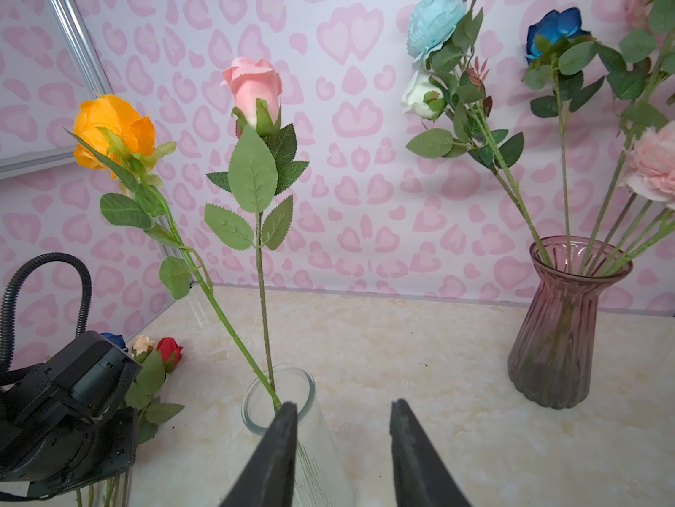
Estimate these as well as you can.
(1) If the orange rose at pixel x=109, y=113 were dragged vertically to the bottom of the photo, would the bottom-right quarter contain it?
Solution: no
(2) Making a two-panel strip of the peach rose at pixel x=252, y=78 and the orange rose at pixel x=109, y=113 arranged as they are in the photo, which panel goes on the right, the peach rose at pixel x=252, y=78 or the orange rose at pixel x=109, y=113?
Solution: the peach rose
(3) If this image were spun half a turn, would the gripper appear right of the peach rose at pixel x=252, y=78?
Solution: no
